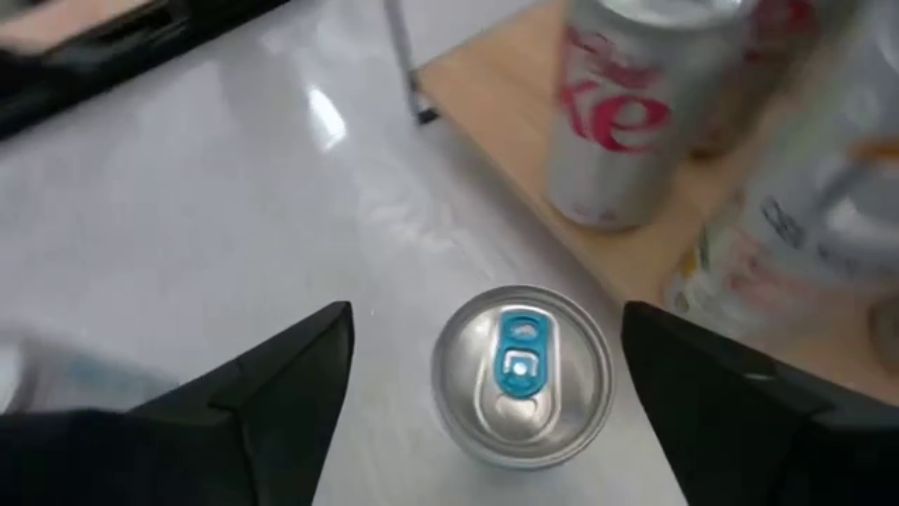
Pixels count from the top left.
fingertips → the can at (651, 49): 10.7 cm
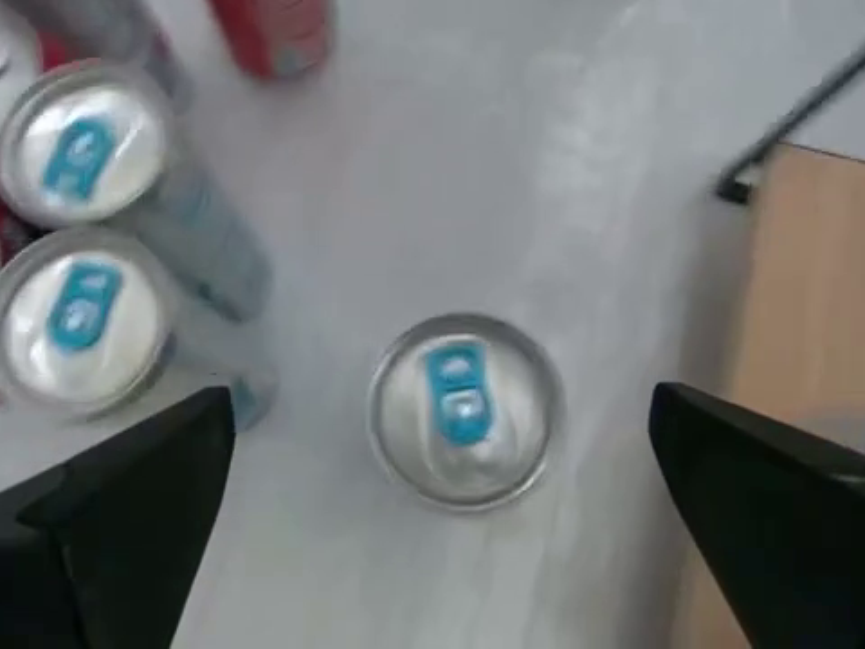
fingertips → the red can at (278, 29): 23.3 cm
